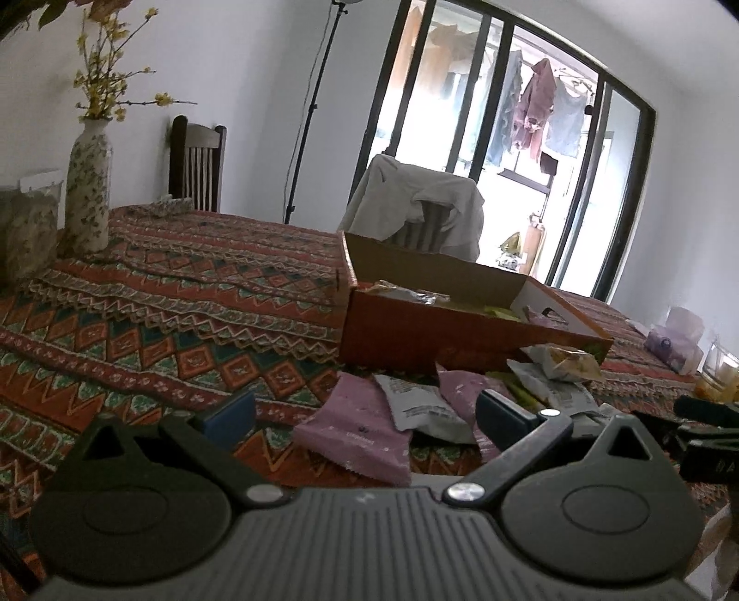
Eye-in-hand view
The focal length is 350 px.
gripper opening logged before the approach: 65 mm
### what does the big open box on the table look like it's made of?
cardboard

### Depth estimate for the spot at (534, 432), please. (in metres) Use a full sentence.
The spot at (534, 432) has a depth from the camera of 0.081 meters.

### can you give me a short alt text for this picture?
A robot gripper faces snack packets and an open box on a table with a patterned cloth.

### Compare the depth of the spot at (401, 116) and the box near (444, 338). Which is farther? Use a full sentence.
Of the spot at (401, 116) and the box near (444, 338), the one sitting further away is the spot at (401, 116).

### Which object lies further away from the lens, the flowered vase near (88, 194) or the spot at (364, 465)? Use a full sentence.
Between the flowered vase near (88, 194) and the spot at (364, 465), the more distant from the lens is the flowered vase near (88, 194).

### Depth reading at the flat pink packet near (356, 430)? (in metres) Use a full sentence.
The picture puts the flat pink packet near (356, 430) at a depth of 0.201 meters.

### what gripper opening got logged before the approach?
65 mm

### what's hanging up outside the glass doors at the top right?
laundry

